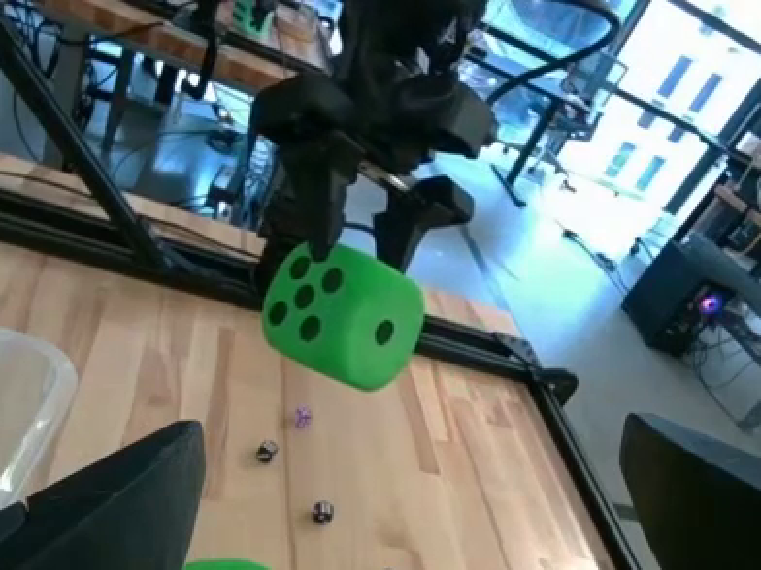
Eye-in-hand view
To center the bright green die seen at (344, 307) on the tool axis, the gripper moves 26 mm left and 57 mm down.
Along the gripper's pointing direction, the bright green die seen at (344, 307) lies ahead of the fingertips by 270 mm.
